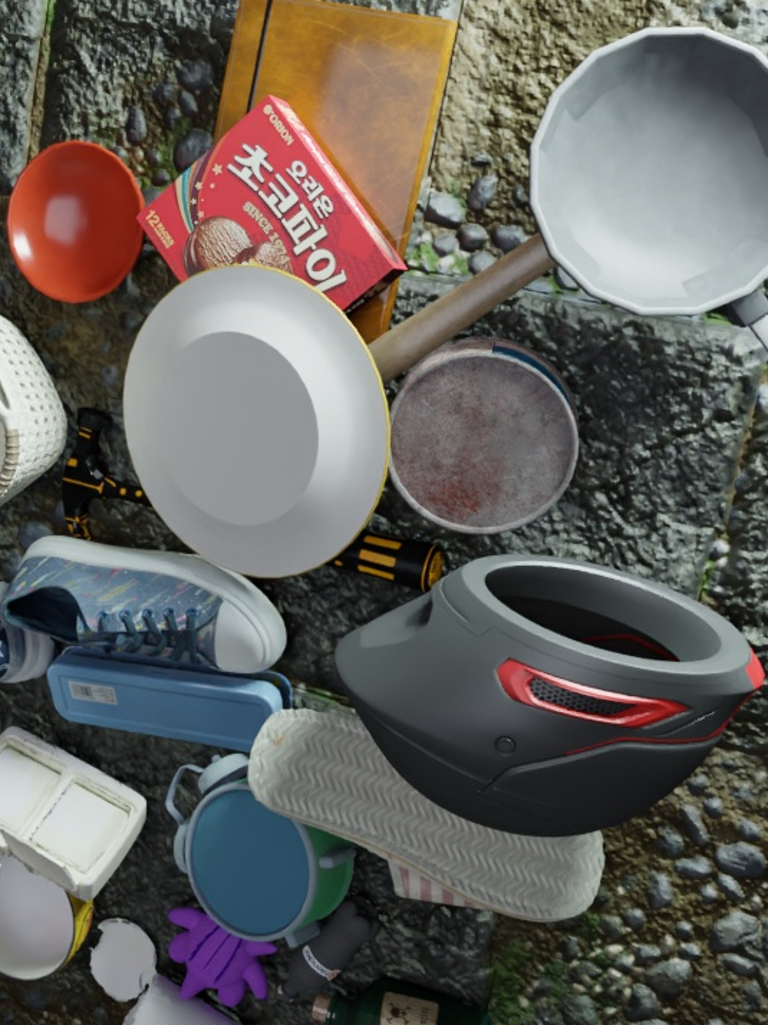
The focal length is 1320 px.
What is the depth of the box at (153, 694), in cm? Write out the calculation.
Edge pixels: (45, 675), (291, 706)
Actual size across the view: about 20.1 cm
Apparent size = sqrt((291 - 45)^2 + (706 - 675)^2) = 248 px
Distance from the camera = focal length * actual size / apparent size = 1320 * 20.1 / 248 = 107.0 cm
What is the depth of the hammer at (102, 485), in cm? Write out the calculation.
Edge pixels: (61, 487), (444, 549)
Actual size across the view: about 29.9 cm
Apparent size = sqrt((444 - 61)^2 + (549 - 487)^2) = 388 px
Distance from the camera = focal length * actual size / apparent size = 1320 * 29.9 / 388 = 101.7 cm
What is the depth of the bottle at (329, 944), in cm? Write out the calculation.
Edge pixels: (282, 996), (369, 910)
Actual size across the view: about 9.6 cm
Apparent size = sqrt((369 - 282)^2 + (996 - 910)^2) = 122 px
Distance from the camera = focal length * actual size / apparent size = 1320 * 9.6 / 122 = 103.9 cm
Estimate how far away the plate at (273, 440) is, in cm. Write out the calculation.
Edge pixels: (255, 265), (257, 578)
Actual size across the view: about 22.6 cm
Apparent size = sqrt((257 - 255)^2 + (578 - 265)^2) = 313 px
Distance from the camera = focal length * actual size / apparent size = 1320 * 22.6 / 313 = 95.3 cm
